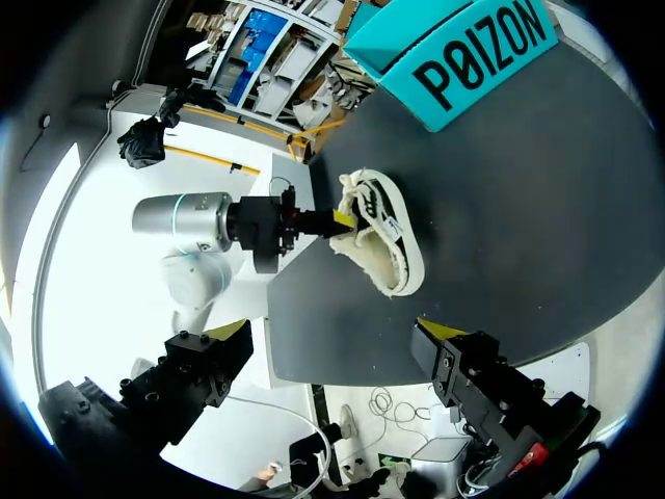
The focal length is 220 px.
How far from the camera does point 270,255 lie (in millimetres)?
279

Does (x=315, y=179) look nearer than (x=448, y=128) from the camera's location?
No

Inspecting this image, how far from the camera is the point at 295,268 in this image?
2.176ft

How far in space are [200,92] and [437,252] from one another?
87.90 inches

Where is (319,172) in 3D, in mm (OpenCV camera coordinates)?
(-44, -231, 651)

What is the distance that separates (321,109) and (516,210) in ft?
7.978

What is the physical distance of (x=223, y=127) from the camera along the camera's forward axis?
1.845 metres

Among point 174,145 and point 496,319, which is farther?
point 174,145

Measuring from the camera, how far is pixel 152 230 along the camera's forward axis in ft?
0.856

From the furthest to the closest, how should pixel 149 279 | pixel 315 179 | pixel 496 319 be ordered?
pixel 149 279
pixel 315 179
pixel 496 319

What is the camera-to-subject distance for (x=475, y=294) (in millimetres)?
246

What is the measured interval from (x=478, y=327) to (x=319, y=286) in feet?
1.275

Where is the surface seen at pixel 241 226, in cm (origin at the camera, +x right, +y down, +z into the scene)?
(-12.7, -2.9, 28.5)

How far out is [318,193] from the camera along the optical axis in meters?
0.631

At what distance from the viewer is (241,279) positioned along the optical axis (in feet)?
2.442

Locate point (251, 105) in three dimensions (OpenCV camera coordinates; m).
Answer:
(-0.970, -1.677, 2.080)

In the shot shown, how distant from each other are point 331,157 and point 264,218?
0.405 metres

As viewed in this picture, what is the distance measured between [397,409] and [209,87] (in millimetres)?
3207

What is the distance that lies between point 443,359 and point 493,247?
0.767 feet

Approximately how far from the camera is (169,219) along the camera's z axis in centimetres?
26.3

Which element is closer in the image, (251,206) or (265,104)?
(251,206)

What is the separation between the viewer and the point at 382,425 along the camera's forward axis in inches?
41.81

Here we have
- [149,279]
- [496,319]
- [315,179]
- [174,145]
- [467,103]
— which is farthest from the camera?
[174,145]
